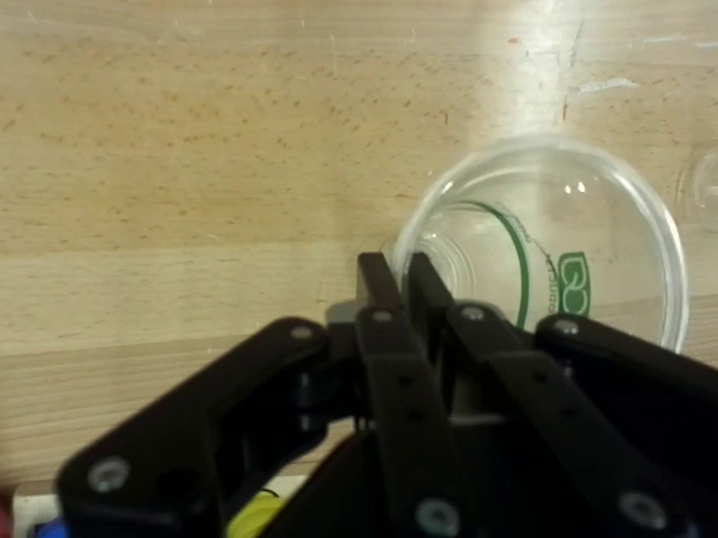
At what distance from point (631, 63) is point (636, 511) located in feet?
0.905

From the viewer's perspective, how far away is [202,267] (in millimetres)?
237

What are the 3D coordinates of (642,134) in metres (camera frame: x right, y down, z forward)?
(0.145, -0.070, 0.296)

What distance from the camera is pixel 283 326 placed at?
11.9 centimetres

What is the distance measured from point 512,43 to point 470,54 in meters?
0.022

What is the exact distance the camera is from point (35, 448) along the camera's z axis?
8.91 inches

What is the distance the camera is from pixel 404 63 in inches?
9.95

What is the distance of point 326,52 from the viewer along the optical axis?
242mm

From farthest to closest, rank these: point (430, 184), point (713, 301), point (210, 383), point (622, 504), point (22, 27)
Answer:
point (713, 301), point (430, 184), point (22, 27), point (210, 383), point (622, 504)

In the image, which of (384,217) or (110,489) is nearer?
(110,489)

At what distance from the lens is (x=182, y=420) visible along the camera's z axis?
8.7 cm

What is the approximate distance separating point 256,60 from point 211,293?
0.103 metres

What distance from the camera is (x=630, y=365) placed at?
11.0 cm

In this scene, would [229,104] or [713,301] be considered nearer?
[229,104]

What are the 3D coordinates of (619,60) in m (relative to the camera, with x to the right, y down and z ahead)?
(0.129, -0.104, 0.286)

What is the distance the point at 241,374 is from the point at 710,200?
306 millimetres

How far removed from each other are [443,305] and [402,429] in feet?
0.182

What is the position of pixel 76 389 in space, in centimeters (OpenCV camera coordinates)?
(-12.2, 5.2, 22.8)

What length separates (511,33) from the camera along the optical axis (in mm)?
266

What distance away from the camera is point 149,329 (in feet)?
0.767

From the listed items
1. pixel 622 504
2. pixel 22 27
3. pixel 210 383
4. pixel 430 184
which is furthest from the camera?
pixel 430 184

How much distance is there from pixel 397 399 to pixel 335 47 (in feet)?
0.637

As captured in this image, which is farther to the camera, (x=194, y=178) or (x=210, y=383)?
(x=194, y=178)
